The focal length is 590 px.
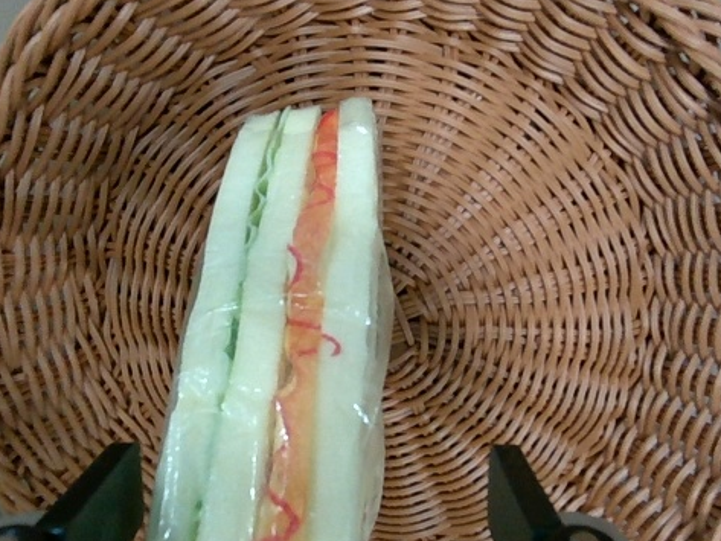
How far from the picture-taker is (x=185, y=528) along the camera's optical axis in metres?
0.134

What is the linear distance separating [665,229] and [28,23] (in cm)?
22.0

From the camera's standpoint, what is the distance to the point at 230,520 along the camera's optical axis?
13.2cm

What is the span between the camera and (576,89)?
0.656ft

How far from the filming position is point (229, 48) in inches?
8.31

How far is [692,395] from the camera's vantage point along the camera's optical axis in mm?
211

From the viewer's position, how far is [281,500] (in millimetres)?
135

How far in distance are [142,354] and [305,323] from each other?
11.9cm

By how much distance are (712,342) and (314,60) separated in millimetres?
171

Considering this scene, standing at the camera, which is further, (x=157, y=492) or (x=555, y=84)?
(x=555, y=84)

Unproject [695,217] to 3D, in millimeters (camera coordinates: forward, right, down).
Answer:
(195, 112, -18)

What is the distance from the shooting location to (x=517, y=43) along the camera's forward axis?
19.9 cm

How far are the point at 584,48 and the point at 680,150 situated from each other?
4.5cm

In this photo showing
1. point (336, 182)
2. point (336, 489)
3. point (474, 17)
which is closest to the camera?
point (336, 489)

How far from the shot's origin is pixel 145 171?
0.229 meters

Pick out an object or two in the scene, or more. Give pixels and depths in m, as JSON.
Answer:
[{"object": "sandwich", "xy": [284, 378], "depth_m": 0.147}]

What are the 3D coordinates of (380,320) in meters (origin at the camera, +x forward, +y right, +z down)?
(0.171, 0.006, 0.014)

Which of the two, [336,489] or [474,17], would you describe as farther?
[474,17]
